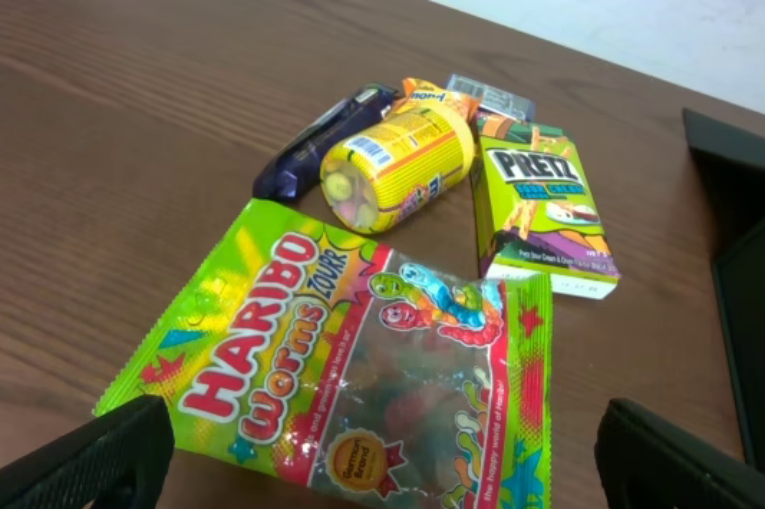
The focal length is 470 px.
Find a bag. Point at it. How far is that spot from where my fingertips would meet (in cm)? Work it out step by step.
Where the fingertips would meet: pixel (377, 424), depth ≈ 9.5 cm
Bag: pixel (348, 357), depth ≈ 21.1 cm
Ahead = object depth - fingertip depth = 21.1 - 9.5 = 11.6 cm
Right of the fingertips ≈ -1.4 cm
Down from the fingertips ≈ 1.1 cm
Straight-line distance = √(ahead² + right² + down²) = √(11.6² + (-1.4)² + 1.1²) = 11.7 cm
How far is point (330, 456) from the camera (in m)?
0.19
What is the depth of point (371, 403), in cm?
20.0
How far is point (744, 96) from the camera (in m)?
0.54
